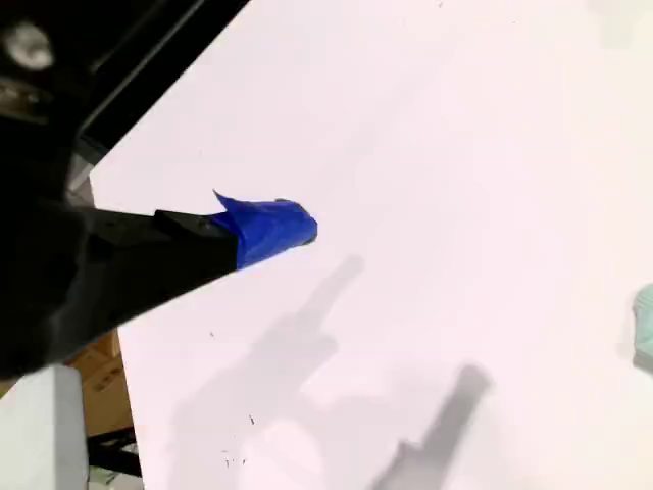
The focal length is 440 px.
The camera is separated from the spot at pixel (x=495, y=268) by 194 mm.
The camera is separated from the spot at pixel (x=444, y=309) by 199 mm.
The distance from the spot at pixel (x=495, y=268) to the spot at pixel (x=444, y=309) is 30 mm.
